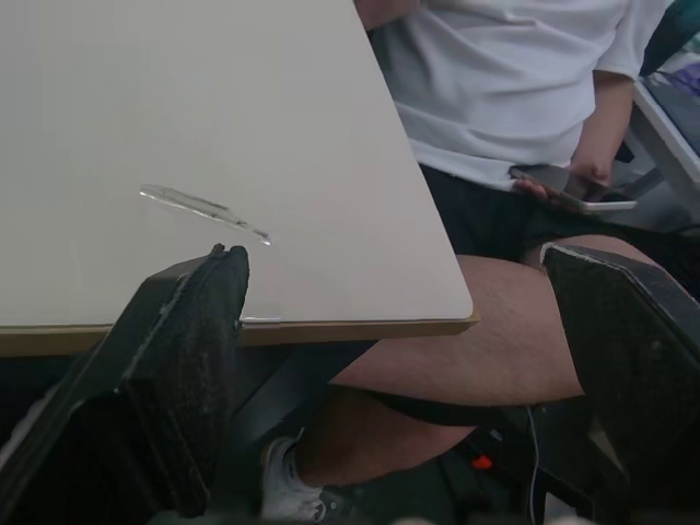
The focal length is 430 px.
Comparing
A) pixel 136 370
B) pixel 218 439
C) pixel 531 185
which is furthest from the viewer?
pixel 531 185

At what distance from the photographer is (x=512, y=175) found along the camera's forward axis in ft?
1.82

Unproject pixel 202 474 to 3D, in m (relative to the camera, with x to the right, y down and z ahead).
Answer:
(-0.024, 0.035, 0.070)

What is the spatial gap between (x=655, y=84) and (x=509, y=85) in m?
0.41

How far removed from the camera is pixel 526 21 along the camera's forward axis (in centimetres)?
53.9

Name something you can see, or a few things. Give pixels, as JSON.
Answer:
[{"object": "seated person", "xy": [515, 77]}]

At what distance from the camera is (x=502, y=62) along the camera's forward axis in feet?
1.83

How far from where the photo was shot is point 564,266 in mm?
94

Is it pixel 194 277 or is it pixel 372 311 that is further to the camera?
pixel 372 311

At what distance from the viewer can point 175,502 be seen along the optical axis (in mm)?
63

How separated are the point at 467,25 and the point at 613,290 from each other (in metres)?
0.57

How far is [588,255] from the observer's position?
8.7 centimetres

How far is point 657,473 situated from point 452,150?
1.877ft

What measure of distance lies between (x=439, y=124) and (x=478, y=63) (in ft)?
0.30

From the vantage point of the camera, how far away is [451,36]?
1.805 feet

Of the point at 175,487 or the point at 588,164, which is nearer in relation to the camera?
the point at 175,487

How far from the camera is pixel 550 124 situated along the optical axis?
23.72 inches

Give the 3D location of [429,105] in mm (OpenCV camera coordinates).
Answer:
(111, -225, 606)
